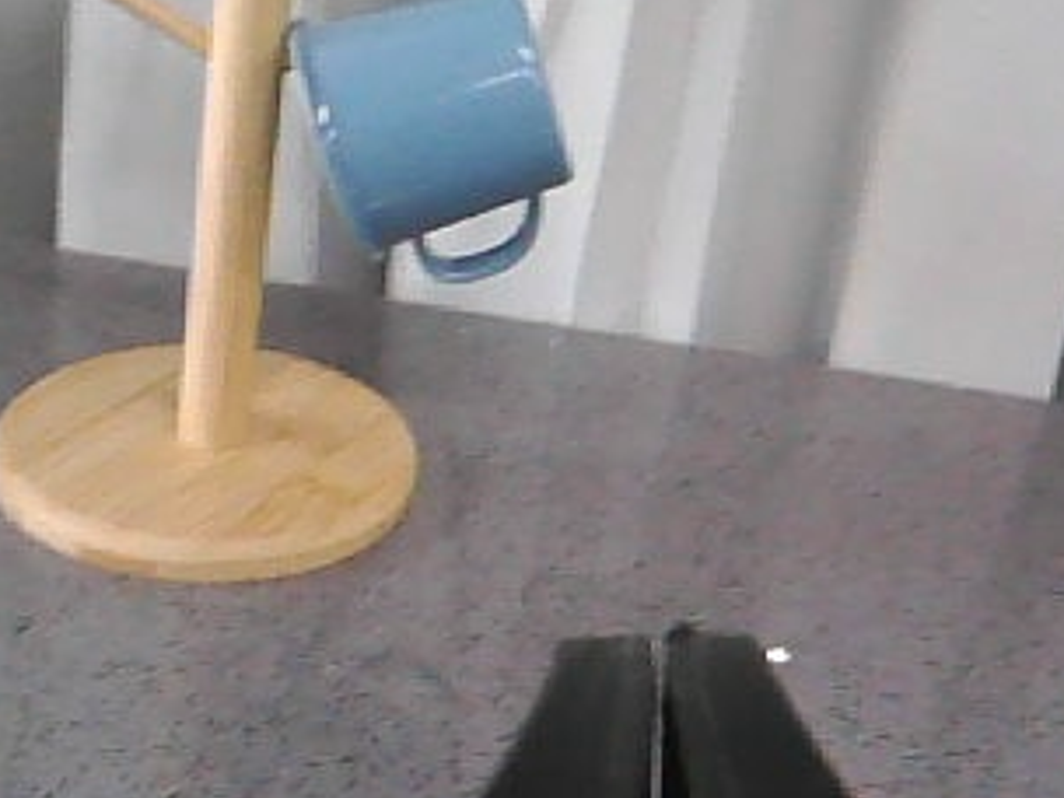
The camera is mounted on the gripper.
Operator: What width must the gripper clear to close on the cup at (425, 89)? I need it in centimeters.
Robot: 6.6
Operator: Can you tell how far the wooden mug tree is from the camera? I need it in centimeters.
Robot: 54.3
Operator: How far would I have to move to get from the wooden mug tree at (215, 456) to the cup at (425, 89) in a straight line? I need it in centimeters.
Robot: 14.3
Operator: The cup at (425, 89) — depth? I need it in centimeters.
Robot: 48.7
